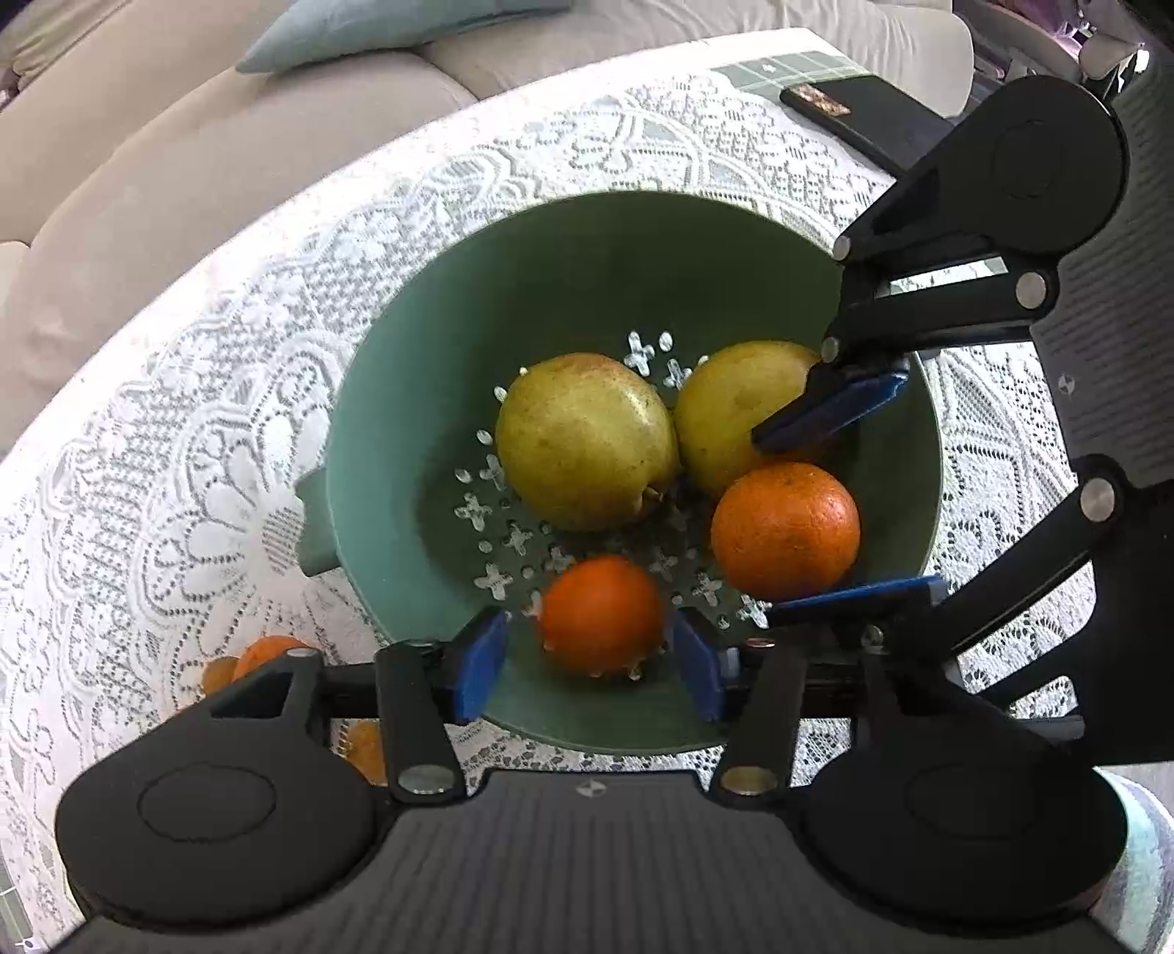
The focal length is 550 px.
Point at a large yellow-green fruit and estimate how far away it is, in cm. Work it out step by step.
Pixel: (585, 432)
Edges: (558, 357), (615, 527)
Size in the image = sqrt((615 - 558)^2 + (527 - 357)^2) = 179 px
Actual size: about 6.2 cm
Depth = focal length * actual size / size in the image = 550 * 6.2 / 179 = 19.1 cm
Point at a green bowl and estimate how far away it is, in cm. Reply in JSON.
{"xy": [409, 501], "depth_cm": 19.0}
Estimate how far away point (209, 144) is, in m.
0.398
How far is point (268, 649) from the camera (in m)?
0.184
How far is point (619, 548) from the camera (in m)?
0.219
